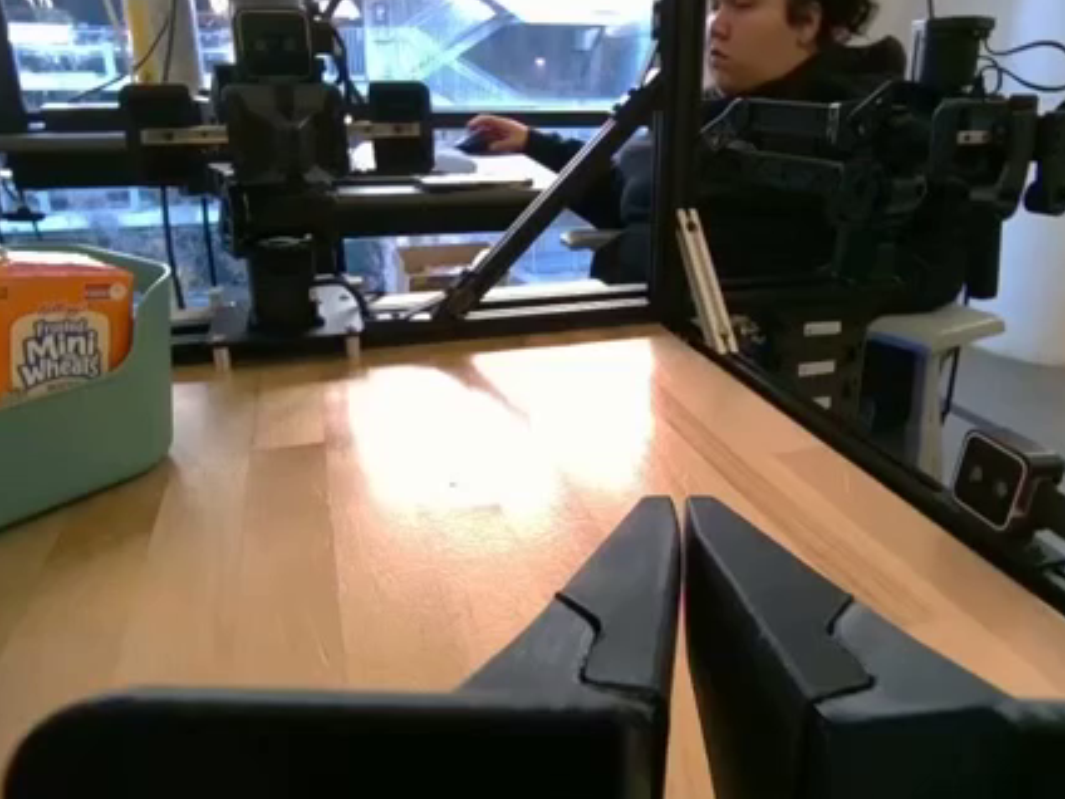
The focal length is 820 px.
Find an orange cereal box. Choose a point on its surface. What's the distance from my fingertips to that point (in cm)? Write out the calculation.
Where the fingertips would meet: at (673, 532), depth ~ 11.0 cm
Orange cereal box: at (33, 305), depth ~ 42.1 cm
Ahead = object depth - fingertip depth = 42.1 - 11.0 = 31.1 cm
Right of the fingertips ~ -30.5 cm
Down from the fingertips ~ -6.3 cm
Total distance = sqrt(ahead**2 + right**2 + down**2) = sqrt(31.1**2 + (-30.5)**2 + (-6.3)**2) = 44.0 cm
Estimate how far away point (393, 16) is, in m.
2.96
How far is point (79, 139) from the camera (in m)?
1.10
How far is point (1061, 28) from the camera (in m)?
3.02
